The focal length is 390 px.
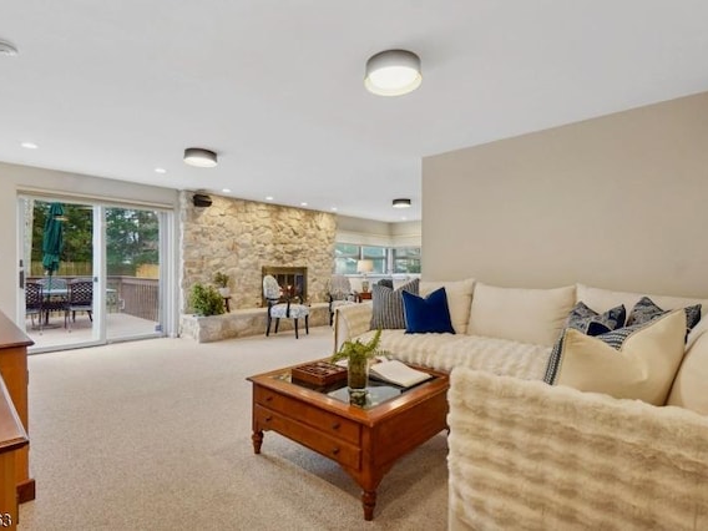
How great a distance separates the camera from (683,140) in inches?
104

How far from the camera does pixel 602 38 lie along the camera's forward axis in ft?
6.27

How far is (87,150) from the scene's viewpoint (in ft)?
11.9

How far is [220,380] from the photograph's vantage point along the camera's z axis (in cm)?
358

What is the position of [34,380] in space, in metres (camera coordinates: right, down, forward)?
(-2.94, 1.06, 3.45)

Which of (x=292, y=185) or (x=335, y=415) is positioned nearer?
(x=335, y=415)

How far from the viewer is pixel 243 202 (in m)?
6.20

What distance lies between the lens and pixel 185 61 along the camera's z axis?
6.81 ft

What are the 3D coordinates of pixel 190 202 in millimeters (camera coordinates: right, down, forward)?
(-2371, -908, 5489)

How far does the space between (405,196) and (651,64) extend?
3.98m

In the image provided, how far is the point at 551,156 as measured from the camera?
320 centimetres

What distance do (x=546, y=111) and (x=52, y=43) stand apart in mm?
3053

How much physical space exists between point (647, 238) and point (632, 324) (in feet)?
3.07

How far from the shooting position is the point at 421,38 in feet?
6.20

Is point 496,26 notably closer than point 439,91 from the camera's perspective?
Yes

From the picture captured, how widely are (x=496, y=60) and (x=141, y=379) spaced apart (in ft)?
12.5

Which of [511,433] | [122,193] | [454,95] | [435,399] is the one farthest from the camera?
[122,193]

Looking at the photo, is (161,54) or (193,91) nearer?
(161,54)

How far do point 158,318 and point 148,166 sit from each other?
242 centimetres

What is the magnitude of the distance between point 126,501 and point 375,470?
1.16 metres

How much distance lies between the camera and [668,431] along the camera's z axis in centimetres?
92

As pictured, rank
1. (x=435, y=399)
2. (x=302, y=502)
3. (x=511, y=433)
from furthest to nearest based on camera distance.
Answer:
(x=435, y=399) > (x=302, y=502) > (x=511, y=433)

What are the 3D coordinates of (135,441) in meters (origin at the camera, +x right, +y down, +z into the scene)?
(-1.35, 1.08, 2.33)
